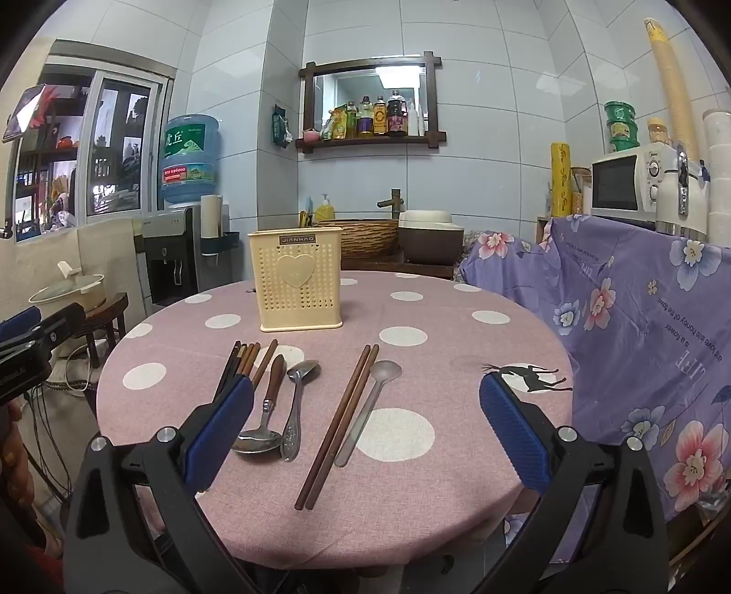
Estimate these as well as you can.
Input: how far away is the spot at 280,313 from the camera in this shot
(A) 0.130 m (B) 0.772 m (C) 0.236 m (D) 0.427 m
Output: (D)
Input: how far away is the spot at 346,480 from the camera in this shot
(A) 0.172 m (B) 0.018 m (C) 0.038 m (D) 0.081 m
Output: (A)
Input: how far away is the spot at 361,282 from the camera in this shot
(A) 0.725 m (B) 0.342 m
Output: (A)
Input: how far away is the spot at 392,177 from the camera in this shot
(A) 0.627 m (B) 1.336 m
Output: (B)
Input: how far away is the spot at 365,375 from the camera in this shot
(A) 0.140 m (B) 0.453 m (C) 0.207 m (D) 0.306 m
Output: (D)
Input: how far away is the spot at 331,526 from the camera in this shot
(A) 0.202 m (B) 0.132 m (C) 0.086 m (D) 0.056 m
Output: (B)
